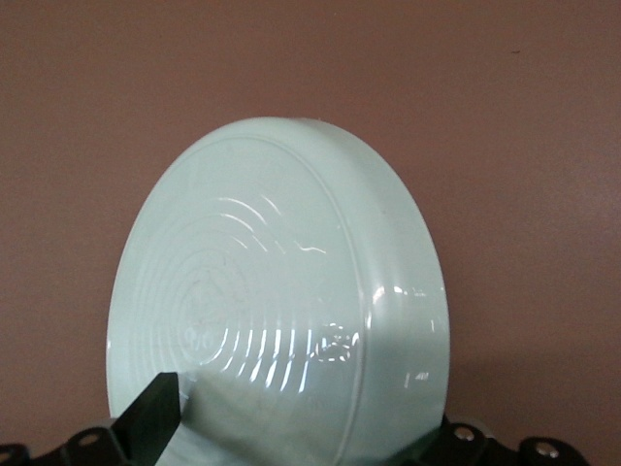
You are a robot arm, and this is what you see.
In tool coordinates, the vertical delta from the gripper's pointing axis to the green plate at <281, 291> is 4.7 centimeters up.
